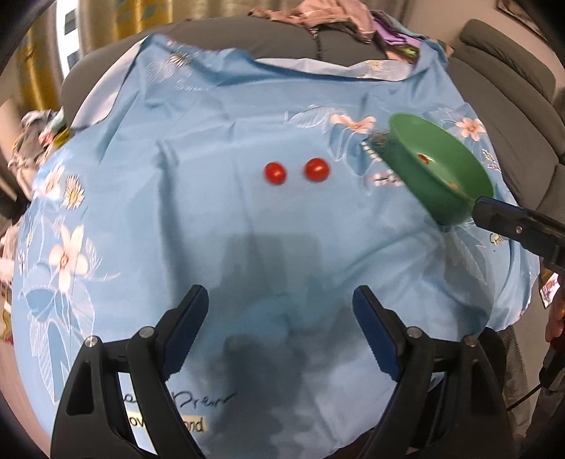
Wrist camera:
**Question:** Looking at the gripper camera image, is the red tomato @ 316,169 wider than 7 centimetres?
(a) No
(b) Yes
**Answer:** a

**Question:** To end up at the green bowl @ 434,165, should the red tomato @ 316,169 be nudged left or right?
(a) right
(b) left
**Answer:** a

